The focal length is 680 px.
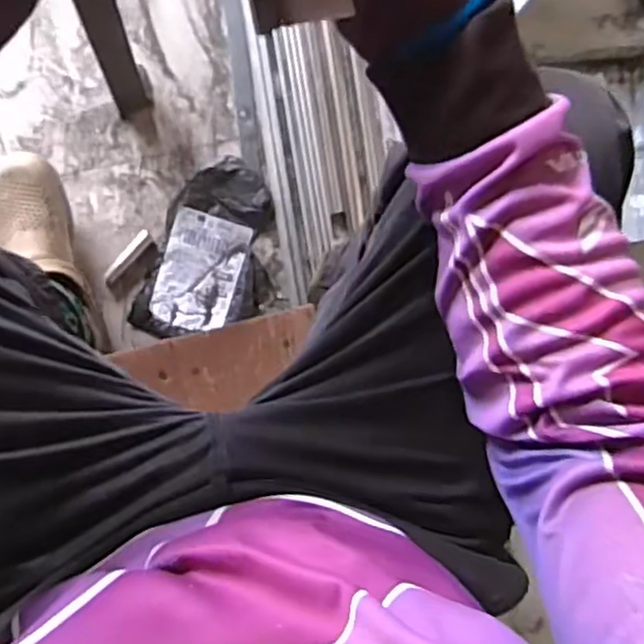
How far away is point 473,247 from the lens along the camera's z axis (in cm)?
35.2

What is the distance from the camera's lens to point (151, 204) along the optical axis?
2.810 ft

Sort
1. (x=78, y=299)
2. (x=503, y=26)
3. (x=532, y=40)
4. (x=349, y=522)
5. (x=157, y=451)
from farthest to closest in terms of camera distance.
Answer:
(x=532, y=40) > (x=78, y=299) > (x=157, y=451) > (x=349, y=522) > (x=503, y=26)

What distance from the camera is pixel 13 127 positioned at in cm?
83.3

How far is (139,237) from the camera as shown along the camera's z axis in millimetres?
841

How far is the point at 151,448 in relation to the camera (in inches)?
18.11

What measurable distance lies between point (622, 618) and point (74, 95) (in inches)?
32.09

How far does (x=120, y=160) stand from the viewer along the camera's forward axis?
851 mm

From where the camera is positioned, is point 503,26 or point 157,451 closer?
point 503,26

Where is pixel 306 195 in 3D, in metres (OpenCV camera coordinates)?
(-0.022, -0.161, 0.887)

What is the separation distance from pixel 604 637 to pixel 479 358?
14.3cm

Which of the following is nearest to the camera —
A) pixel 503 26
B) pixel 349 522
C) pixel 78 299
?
pixel 503 26

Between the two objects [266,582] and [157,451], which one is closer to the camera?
[266,582]

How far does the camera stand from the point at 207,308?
0.861 m

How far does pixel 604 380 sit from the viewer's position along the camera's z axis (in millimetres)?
335

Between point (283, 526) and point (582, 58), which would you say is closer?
point (283, 526)

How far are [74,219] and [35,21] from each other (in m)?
0.242

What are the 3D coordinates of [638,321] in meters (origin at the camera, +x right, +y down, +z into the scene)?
(0.152, 0.001, 0.344)

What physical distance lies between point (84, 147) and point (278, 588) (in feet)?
2.250

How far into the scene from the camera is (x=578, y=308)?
0.337 metres

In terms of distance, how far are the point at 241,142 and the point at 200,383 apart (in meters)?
0.364

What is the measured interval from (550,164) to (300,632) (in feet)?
0.824

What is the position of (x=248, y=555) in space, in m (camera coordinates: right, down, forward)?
(-0.038, 0.118, 0.334)
